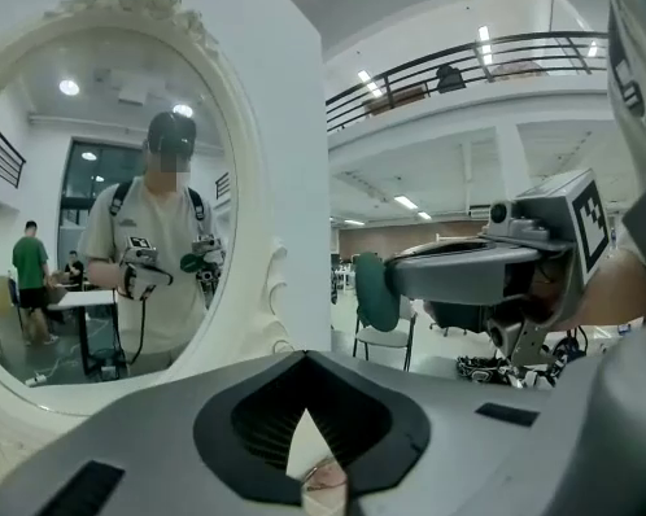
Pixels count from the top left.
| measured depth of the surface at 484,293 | 10.1 centimetres |
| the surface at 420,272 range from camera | 11.6 centimetres |
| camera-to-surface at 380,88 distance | 238.8 centimetres |
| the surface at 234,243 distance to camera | 28.7 centimetres |
